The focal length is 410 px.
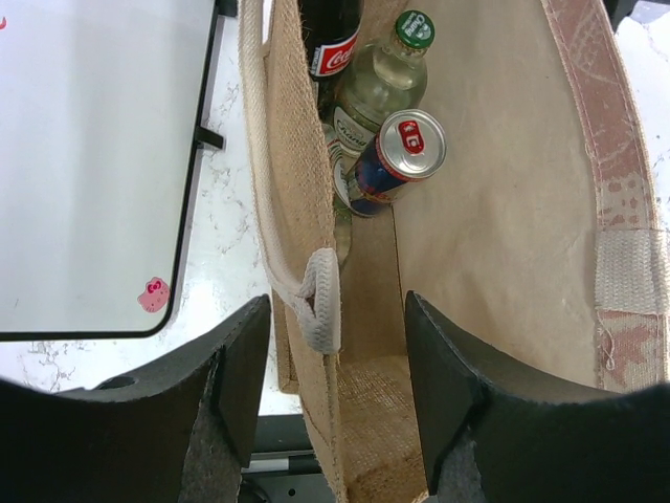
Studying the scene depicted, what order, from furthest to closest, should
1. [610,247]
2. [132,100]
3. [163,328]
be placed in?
[163,328] → [132,100] → [610,247]

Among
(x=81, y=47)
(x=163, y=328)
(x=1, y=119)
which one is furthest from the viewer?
(x=163, y=328)

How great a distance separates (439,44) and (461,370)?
1.001ft

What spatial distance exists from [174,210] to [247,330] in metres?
0.278

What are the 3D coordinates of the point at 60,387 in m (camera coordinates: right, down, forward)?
(-0.240, 0.114, 0.346)

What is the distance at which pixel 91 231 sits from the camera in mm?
292

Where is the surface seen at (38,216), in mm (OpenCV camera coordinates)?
(-195, -24, 261)

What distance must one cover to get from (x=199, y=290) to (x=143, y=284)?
0.171 feet

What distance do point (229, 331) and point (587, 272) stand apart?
7.46 inches

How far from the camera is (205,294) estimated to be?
37.1 cm

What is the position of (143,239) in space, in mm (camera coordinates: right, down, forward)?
(-159, -11, 329)

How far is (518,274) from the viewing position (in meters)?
0.251

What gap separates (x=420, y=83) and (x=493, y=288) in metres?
0.157

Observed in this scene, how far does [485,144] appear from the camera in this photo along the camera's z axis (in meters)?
0.284

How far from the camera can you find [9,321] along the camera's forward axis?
24.9cm

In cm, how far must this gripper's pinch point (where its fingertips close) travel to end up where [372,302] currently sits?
25.3

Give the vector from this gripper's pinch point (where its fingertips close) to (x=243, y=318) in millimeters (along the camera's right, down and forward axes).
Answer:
(-26, 0, -34)

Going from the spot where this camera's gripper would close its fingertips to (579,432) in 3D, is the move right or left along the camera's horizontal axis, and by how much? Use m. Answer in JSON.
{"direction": "right", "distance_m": 0.028}

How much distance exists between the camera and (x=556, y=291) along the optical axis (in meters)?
0.225

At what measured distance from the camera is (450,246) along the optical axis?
1.063ft

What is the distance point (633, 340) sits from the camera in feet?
0.603

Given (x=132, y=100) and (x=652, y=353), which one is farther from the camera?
(x=132, y=100)

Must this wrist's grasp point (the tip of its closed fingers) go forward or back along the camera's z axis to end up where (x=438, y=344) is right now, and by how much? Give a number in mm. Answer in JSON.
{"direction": "back", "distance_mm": 53}

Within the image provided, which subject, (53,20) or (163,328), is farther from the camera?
(163,328)

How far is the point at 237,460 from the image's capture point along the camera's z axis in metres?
0.100

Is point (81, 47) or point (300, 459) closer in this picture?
point (81, 47)

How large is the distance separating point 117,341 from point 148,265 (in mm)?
80
